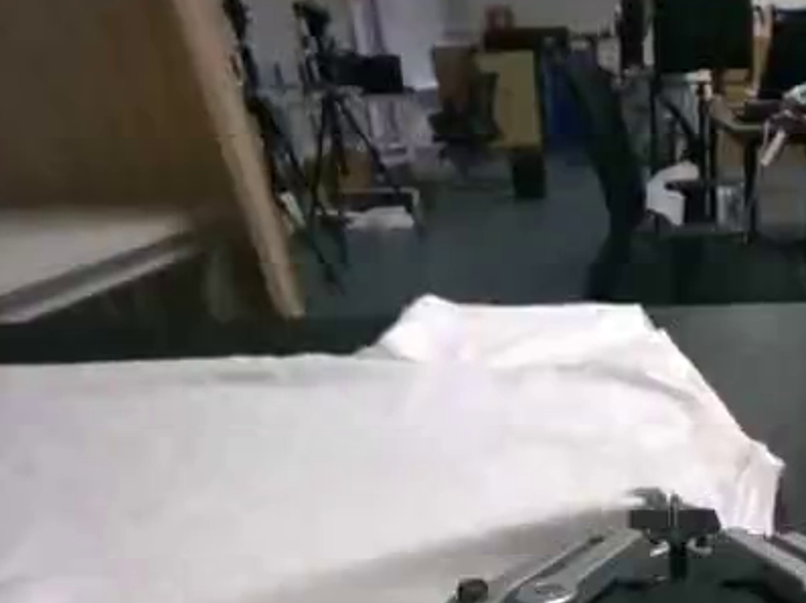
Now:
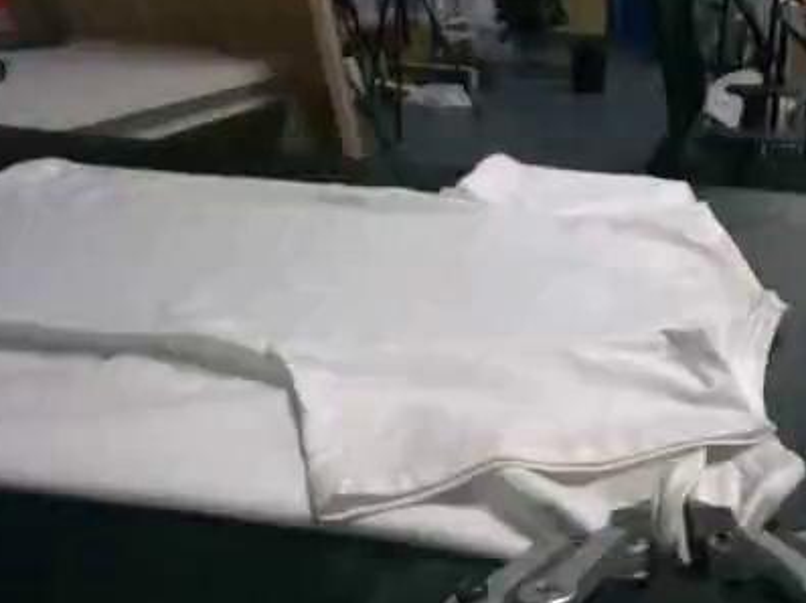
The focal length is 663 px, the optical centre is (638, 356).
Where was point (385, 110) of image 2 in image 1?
[327, 237]
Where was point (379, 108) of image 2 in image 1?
[320, 236]
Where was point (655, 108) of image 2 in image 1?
[596, 208]
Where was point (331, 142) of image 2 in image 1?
[256, 294]
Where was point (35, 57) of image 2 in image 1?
out of view
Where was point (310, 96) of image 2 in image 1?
[234, 243]
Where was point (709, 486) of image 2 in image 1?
out of view
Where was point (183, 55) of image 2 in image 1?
[94, 216]
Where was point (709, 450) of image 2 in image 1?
out of view
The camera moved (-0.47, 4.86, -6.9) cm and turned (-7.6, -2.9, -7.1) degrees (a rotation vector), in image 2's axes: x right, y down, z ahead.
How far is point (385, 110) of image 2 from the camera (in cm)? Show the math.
Match in image 1: (327, 237)
Lens distortion: small
Corrected for the turn = (327, 237) rotated by (7.6, 2.9, 7.1) degrees = (379, 111)
Shift in x = 379 - 385 = -6 px, too small to triangulate
Estimated depth ≈ 409.7 cm
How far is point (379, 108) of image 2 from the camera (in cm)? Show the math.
Match in image 1: (320, 236)
Lens distortion: small
Corrected for the turn = (320, 236) rotated by (7.6, 2.9, 7.1) degrees = (372, 109)
Shift in x = 372 - 379 = -7 px, too small to triangulate
Estimated depth ≈ 407.9 cm
